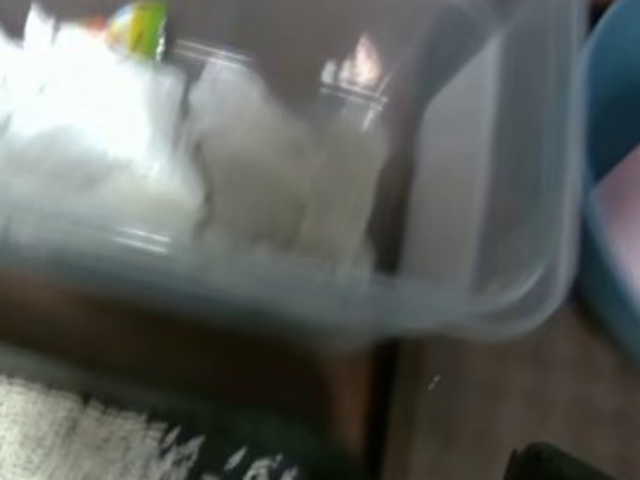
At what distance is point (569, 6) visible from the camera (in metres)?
0.175

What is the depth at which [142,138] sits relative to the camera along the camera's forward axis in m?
0.196

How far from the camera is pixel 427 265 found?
208 millimetres

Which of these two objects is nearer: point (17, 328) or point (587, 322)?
point (17, 328)

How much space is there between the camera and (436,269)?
0.199m

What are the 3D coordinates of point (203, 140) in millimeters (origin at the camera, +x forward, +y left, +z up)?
(210, 42, 35)

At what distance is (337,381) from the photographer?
221 mm

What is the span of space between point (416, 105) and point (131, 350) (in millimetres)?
149

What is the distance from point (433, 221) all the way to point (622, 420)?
11.1cm

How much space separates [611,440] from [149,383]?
0.174 m

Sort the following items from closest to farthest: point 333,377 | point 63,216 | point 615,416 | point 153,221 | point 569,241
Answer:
point 63,216
point 569,241
point 153,221
point 333,377
point 615,416

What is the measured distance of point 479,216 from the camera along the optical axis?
18.3cm

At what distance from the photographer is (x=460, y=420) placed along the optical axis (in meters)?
0.227

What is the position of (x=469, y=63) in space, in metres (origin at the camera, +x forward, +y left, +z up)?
(0.219, -0.050, 0.061)

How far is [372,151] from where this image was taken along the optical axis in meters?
0.192

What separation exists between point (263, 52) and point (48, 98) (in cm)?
9.4

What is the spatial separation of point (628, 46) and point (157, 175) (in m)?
0.207

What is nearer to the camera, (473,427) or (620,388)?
(473,427)

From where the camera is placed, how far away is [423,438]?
0.221 metres

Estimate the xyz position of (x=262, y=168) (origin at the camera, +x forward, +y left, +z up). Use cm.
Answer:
(20.5, 2.0, 2.4)

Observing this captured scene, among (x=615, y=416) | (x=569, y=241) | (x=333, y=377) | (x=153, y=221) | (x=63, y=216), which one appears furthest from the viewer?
(x=615, y=416)

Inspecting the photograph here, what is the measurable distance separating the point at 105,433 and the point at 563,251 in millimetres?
148
